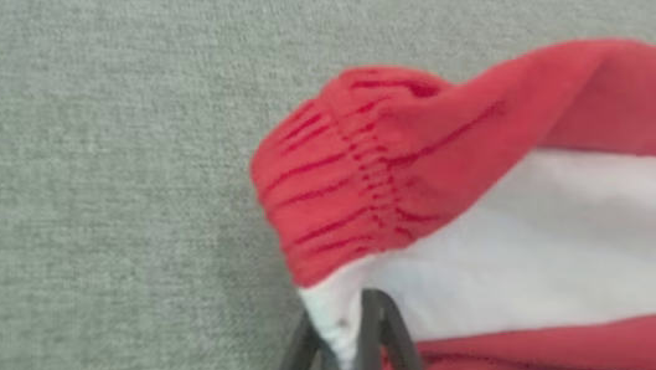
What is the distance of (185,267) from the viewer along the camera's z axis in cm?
11.3

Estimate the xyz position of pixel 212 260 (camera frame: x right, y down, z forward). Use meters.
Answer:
(-0.022, 0.014, 0.115)

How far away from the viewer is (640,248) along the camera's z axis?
0.123 metres

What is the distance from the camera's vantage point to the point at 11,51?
0.458 feet

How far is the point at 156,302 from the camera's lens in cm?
10.6

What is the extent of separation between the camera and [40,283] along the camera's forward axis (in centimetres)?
10.3

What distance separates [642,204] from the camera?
123 millimetres

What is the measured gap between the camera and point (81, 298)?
0.103 metres

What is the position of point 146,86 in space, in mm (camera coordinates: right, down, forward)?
(-41, -22, 143)

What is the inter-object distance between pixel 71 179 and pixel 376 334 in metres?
0.068

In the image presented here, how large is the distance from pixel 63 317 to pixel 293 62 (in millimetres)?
90

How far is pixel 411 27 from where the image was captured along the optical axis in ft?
0.629

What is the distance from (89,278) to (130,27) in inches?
2.90

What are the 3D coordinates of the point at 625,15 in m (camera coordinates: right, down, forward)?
(0.118, -0.066, 0.248)

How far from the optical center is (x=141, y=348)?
0.100m
